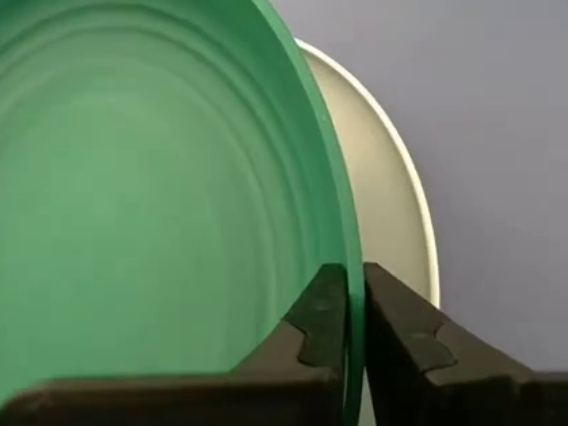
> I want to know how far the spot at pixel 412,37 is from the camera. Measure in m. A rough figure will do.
0.21 m
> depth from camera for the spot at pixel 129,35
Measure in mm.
164 mm
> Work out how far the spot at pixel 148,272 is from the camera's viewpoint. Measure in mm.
150 mm
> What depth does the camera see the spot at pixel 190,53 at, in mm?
149 mm
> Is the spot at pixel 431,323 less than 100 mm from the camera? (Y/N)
Y
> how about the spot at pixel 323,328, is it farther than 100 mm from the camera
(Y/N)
N
